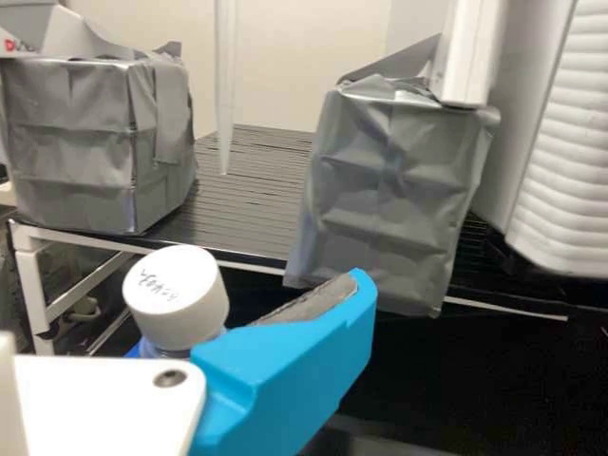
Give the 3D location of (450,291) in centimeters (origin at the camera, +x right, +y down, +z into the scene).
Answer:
(9.6, 4.1, 27.1)

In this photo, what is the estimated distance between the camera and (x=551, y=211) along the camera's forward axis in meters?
0.20

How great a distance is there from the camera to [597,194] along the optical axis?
0.19 meters

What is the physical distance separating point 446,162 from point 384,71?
86mm

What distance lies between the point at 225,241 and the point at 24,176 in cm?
14.0

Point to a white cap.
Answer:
(176, 291)

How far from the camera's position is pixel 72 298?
37.1 cm

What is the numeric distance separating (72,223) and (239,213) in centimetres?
12.5

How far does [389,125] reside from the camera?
208mm

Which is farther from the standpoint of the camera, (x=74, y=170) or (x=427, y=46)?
(x=74, y=170)

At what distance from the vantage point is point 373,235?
0.23m

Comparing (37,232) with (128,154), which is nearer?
(128,154)

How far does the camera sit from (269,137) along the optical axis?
68.0cm

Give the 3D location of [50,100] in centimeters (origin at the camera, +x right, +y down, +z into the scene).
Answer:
(-15.7, -8.0, 26.1)

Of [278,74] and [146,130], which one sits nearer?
[146,130]

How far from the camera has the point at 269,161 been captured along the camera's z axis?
53.3 cm

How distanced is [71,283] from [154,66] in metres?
0.22

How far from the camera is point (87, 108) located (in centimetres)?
26.0
